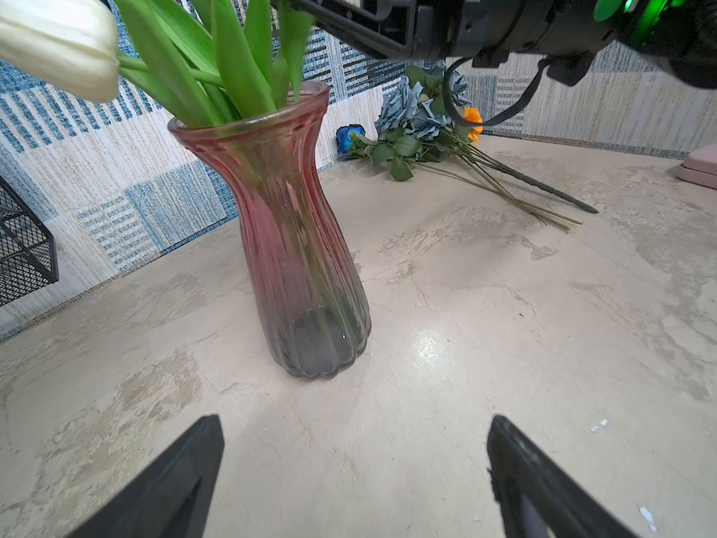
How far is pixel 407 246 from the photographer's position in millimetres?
412

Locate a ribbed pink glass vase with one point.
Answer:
[301,260]

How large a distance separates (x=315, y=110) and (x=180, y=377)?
28.7 centimetres

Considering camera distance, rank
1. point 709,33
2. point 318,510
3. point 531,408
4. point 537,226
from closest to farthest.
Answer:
point 709,33
point 318,510
point 531,408
point 537,226

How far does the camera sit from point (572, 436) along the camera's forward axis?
221 millimetres

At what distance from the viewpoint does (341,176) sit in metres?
0.619

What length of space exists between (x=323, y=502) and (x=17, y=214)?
0.501 meters

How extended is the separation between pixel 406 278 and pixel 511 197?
223 millimetres

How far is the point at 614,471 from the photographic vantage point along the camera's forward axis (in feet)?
0.666

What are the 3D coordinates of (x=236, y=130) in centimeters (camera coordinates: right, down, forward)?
(-6.1, -6.5, 14.7)

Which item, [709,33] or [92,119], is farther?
[92,119]

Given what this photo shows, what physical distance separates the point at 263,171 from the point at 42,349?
1.417ft

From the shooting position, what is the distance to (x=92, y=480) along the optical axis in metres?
0.248

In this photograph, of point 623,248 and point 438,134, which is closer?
point 623,248

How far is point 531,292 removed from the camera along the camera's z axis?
32.1 centimetres

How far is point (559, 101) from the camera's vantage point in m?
0.587

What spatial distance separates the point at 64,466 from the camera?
261 mm

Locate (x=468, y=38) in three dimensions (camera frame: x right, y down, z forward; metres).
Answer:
(0.055, -0.109, 0.150)
